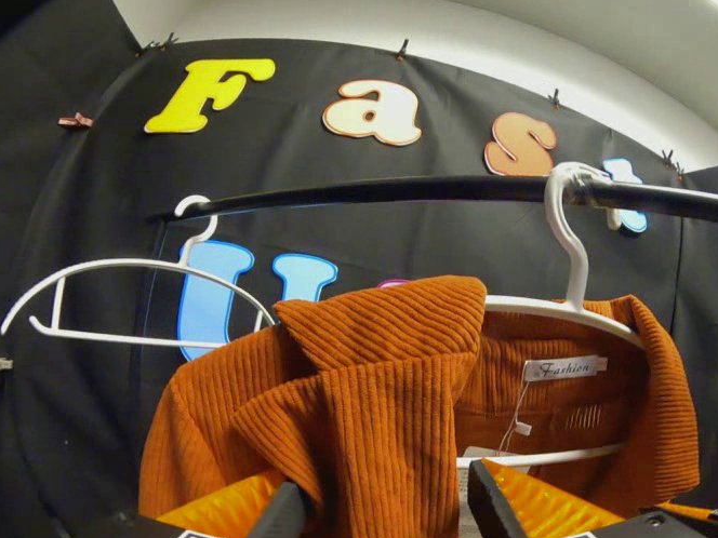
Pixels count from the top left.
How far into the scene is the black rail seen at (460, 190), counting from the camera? roughly 203 millimeters
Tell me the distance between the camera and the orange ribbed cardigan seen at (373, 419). roughly 103 millimeters
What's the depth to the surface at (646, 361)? roughly 146 millimeters
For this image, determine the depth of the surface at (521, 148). roughly 768 millimeters
